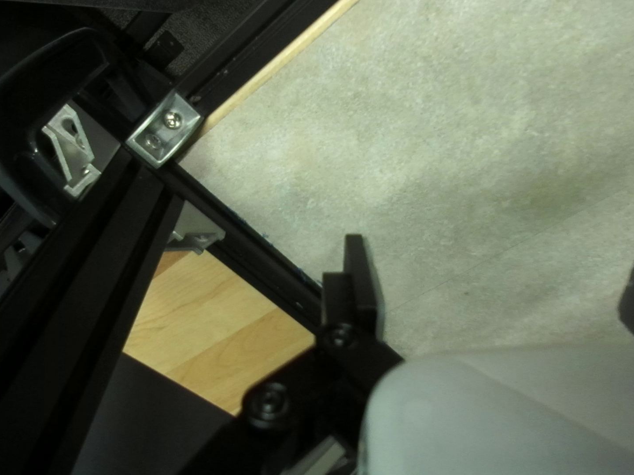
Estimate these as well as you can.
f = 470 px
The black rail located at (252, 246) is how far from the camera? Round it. 27 centimetres
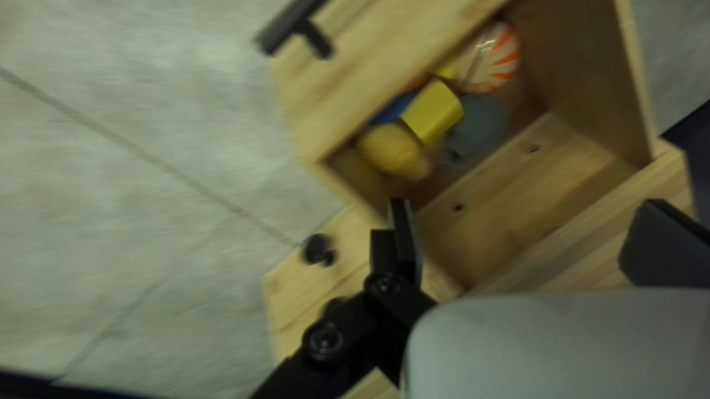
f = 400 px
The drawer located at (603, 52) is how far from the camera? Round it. 20 centimetres
